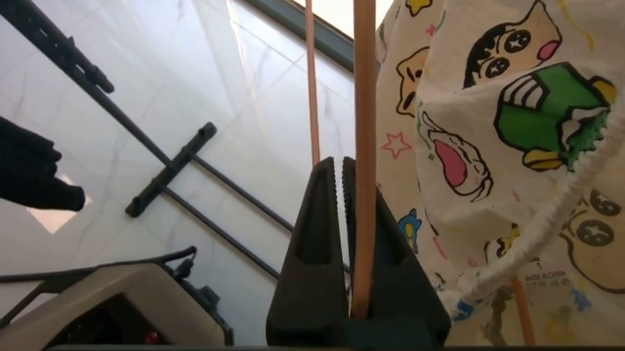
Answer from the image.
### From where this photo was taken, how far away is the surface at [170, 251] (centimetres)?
Around 86.6 centimetres.

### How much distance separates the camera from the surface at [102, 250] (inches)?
Somewhere near 34.0 inches.

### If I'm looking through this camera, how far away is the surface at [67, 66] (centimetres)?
Depth: 55.4 centimetres.

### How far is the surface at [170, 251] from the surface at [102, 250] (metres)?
They're about 0.189 metres apart.

